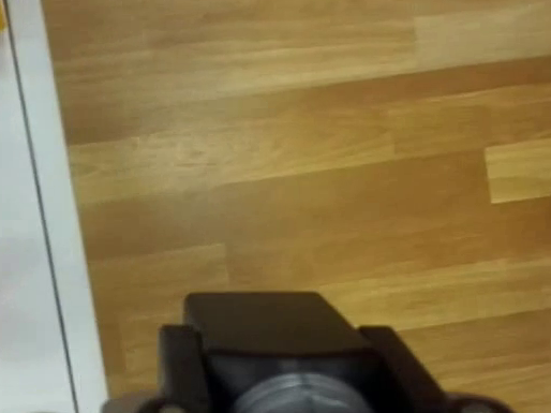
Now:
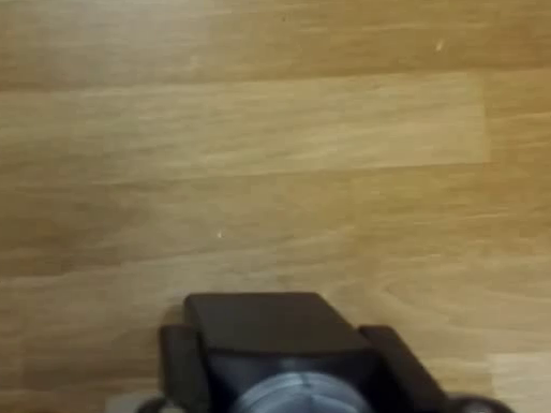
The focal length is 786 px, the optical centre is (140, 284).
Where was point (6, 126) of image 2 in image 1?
out of view
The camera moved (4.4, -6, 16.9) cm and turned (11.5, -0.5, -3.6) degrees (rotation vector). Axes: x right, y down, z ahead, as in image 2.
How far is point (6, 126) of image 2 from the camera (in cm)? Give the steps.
Same point in image 1: out of view, so can't triangulate
Estimated depth ≈ 21.1 cm
